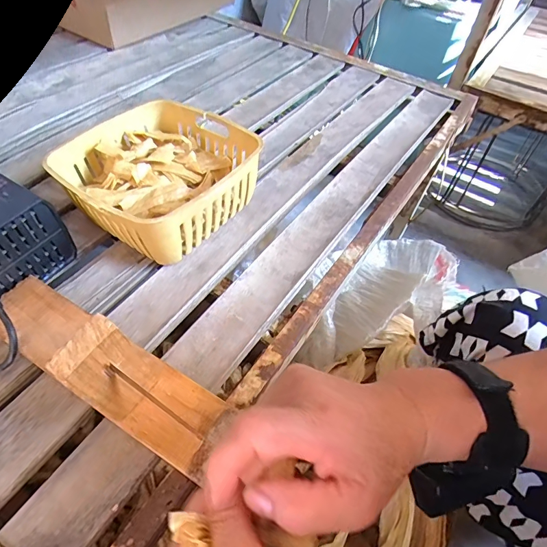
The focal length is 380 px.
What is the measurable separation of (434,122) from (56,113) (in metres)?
0.583

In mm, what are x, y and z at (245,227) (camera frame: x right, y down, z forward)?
(-34, -54, 455)

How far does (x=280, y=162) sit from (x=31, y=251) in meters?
0.322

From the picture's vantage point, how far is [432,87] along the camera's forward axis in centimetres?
69.7

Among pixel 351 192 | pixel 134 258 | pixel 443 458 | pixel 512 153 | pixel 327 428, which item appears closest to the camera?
pixel 327 428

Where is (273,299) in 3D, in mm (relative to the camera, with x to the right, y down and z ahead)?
(0, 27, 398)

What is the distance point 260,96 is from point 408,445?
0.590 m

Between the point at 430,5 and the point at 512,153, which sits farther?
the point at 512,153

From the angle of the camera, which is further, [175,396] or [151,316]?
[151,316]

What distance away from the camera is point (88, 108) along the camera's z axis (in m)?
0.592

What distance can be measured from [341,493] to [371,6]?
1.163 meters

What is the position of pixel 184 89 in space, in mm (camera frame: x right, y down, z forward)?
(-152, -313, 653)

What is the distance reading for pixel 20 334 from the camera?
336mm

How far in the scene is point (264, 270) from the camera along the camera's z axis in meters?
0.423

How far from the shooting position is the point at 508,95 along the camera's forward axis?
32.58 inches

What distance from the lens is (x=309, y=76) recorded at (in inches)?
27.61

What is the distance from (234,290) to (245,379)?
0.315 feet

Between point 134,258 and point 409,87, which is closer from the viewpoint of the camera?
point 134,258

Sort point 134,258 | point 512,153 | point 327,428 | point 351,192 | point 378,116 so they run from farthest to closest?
point 512,153, point 378,116, point 351,192, point 134,258, point 327,428

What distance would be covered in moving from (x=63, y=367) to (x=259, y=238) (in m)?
0.271

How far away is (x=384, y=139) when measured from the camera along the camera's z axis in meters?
0.590

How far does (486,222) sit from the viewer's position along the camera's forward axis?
1.095m

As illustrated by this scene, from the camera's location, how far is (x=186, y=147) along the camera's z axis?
0.463 metres
